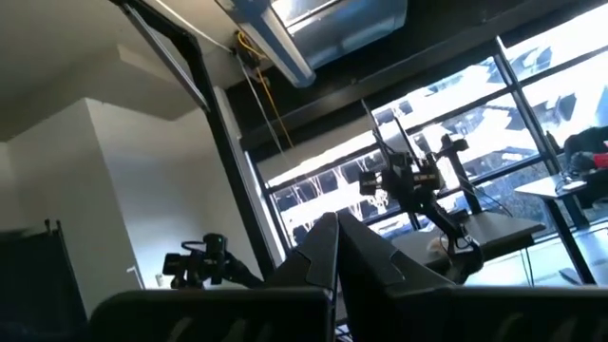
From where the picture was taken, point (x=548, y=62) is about three hundred thirty-one centimetres away.
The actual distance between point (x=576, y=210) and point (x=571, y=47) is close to one hundred seventy-six centimetres.
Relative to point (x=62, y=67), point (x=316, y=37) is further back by sixty-seven centimetres.
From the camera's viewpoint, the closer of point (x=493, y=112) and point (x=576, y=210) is point (x=576, y=210).
